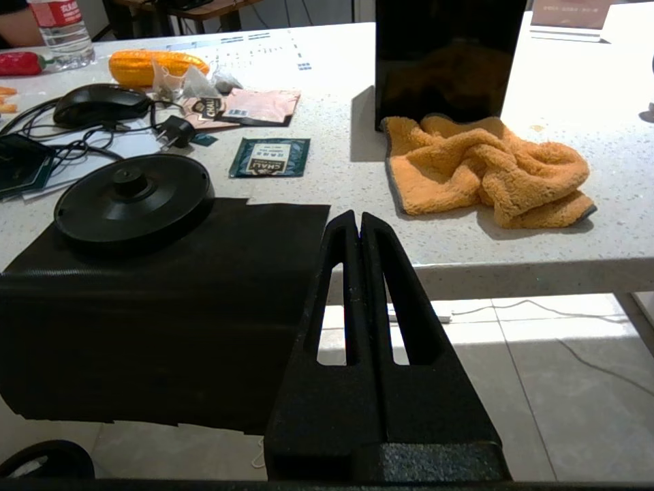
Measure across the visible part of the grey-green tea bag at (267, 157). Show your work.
Actual size ≈ 7.2 cm
Endpoints: (235, 157), (306, 157)
Size in pixels = 306 − 235 = 71 px
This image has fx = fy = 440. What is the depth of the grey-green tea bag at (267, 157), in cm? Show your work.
Depth = focal length × actual size / size in pixels = 440 × 7.2 / 71 = 44.6 cm
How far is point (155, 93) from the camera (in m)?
0.576
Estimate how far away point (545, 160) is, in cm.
36.2
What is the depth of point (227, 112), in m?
0.525
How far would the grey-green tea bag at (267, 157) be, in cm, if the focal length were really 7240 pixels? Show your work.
Depth = focal length × actual size / size in pixels = 7240 × 7.2 / 71 = 734.2 cm
